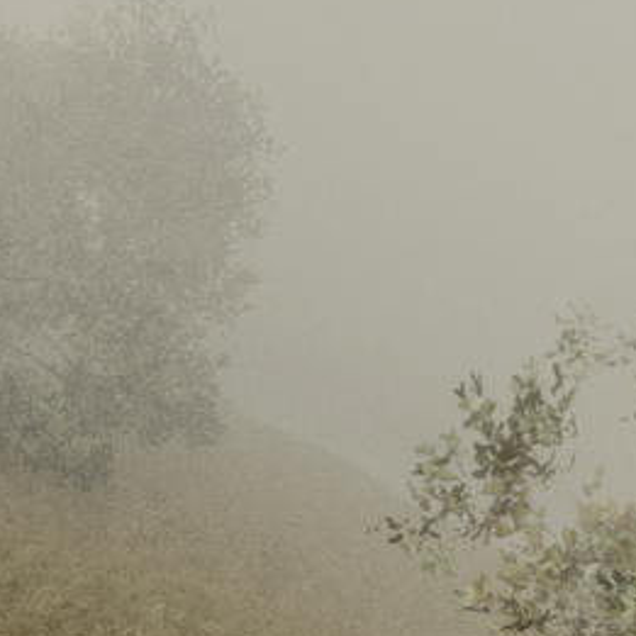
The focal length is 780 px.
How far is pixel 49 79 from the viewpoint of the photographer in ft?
84.4

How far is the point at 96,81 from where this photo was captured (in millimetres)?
24436

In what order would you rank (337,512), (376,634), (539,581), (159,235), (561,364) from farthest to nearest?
(337,512)
(159,235)
(376,634)
(561,364)
(539,581)

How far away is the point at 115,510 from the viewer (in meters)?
23.8

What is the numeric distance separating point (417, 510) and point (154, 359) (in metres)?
17.3

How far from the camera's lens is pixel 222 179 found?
80.9 ft

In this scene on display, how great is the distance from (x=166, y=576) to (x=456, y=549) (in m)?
15.9

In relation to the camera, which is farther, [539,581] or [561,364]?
[561,364]

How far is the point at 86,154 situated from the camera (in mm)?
24092

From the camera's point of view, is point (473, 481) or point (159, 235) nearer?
point (159, 235)

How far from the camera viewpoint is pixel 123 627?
15430 mm

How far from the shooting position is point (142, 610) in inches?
658

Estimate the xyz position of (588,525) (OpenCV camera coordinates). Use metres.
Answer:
(2.91, 2.30, 8.46)

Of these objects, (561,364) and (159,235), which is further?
(159,235)

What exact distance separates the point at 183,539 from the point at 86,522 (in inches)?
113

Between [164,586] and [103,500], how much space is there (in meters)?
5.83

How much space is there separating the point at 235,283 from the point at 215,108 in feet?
21.1

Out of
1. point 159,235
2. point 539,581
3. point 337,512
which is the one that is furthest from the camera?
point 337,512

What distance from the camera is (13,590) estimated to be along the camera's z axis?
16442 millimetres

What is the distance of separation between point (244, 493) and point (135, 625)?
563 inches

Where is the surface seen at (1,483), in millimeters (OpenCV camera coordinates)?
(-9673, 5098, 22576)
